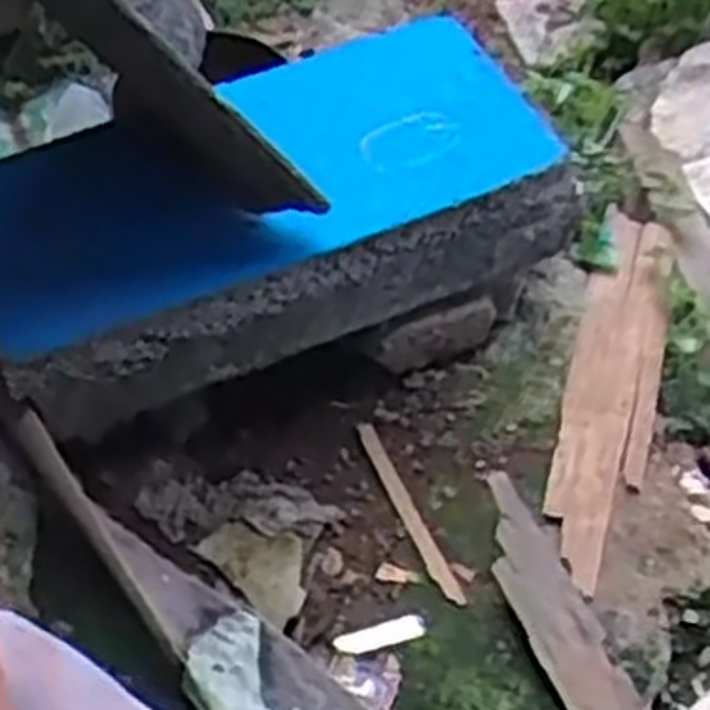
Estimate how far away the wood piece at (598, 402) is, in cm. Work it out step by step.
Opposite edges: (643, 223), (576, 588)
True size ≈ 26.0 cm
Apparent size = sqrt((643 - 576)^2 + (588 - 223)^2) = 371 px
Focal length ≈ 1230 px
Distance from the camera = focal length * true size / apparent size = 1230 * 26.0 / 371 = 86.2 cm
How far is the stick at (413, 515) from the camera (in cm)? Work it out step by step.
Opposite edges: (358, 423), (458, 605)
True size ≈ 14.0 cm
Apparent size = sqrt((458 - 358)^2 + (605 - 423)^2) = 208 px
Distance from the camera = focal length * true size / apparent size = 1230 * 14.0 / 208 = 82.8 cm
